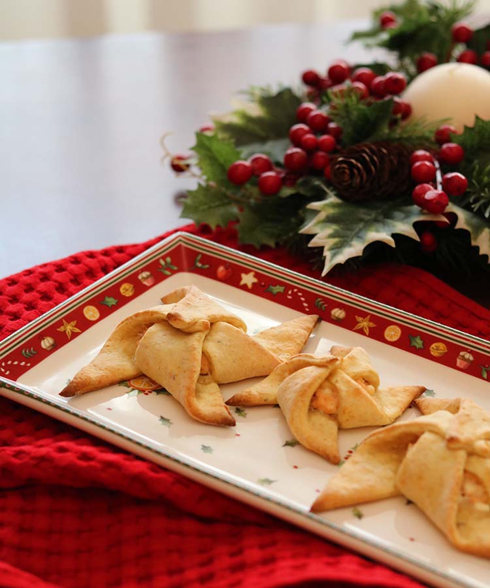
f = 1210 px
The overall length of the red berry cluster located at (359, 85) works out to 6.8 cm.
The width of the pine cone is 4.2 cm.
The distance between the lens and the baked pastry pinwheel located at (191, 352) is 54.6 cm.
